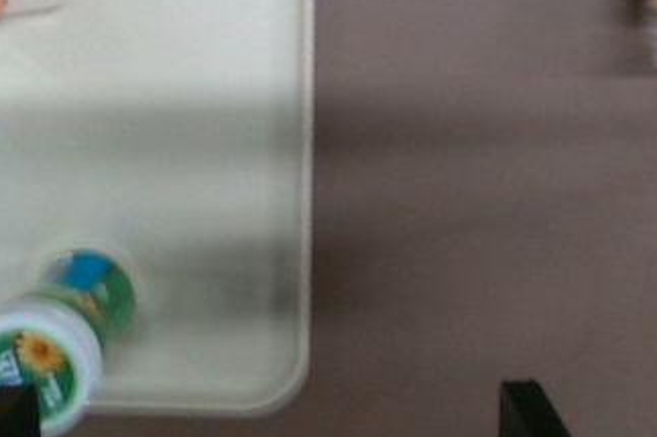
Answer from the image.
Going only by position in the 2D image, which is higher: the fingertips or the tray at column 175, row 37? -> The tray at column 175, row 37.
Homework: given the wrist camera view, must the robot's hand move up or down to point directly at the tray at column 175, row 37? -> up
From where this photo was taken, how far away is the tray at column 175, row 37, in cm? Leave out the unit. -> 37.8
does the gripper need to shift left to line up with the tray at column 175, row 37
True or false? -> True.
